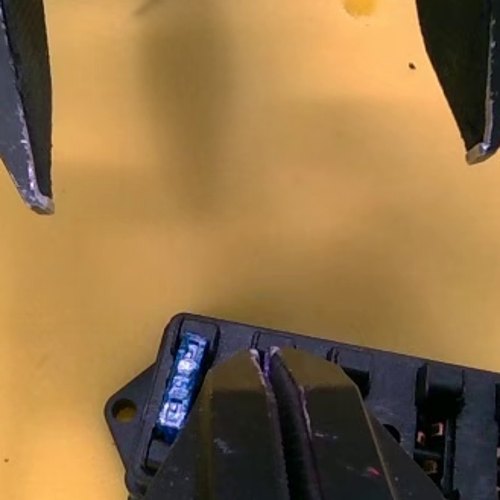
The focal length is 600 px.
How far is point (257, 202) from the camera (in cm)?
15.3
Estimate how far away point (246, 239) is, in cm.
14.9
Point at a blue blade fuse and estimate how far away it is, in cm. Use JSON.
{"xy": [187, 370], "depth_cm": 12.3}
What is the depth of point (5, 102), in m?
0.10
